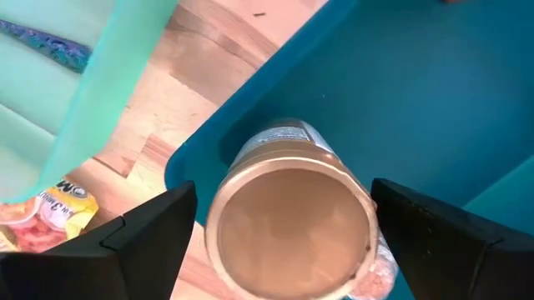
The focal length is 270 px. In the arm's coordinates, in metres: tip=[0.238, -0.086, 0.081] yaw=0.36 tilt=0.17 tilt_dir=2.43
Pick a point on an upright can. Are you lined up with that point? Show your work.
Upright can: pixel (287, 225)
Where the gripper would land: (291, 194)
Error right in the image ≈ -0.002 m
Error up in the image ≈ -0.002 m
Image right, in the arm's axes = (cos(yaw), sin(yaw)) = (cos(0.36), sin(0.36)) = (0.936, 0.352)
Image up, in the arm's axes = (-sin(yaw), cos(yaw)) = (-0.352, 0.936)
Move = error right * image right + error up * image up = -0.002 * (0.936, 0.352) + (-0.002) * (-0.352, 0.936) = (-0.001, -0.003) m
Goal = tip + move = (0.238, -0.086) + (-0.001, -0.003) = (0.237, -0.089) m
Length of the move = sqrt((-0.001)^2 + (-0.003)^2) = 0.003 m
Lined up (within 0.02 m)? 0.003 < 0.02, so yes
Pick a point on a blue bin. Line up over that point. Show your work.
Blue bin: pixel (434, 92)
Where the gripper would land: (291, 194)
Error right in the image ≈ 0.096 m
Error up in the image ≈ 0.041 m
Image right, in the arm's axes = (cos(yaw), sin(yaw)) = (cos(0.36), sin(0.36)) = (0.936, 0.352)
Image up, in the arm's axes = (-sin(yaw), cos(yaw)) = (-0.352, 0.936)
Move = error right * image right + error up * image up = 0.096 * (0.936, 0.352) + 0.041 * (-0.352, 0.936) = (0.075, 0.072) m
Goal = tip + move = (0.238, -0.086) + (0.075, 0.072) = (0.313, -0.014) m
Length of the move = sqrt(0.075^2 + 0.072^2) = 0.104 m
Lined up to begin with (within 0.02 m)? 0.104 >= 0.02, so no
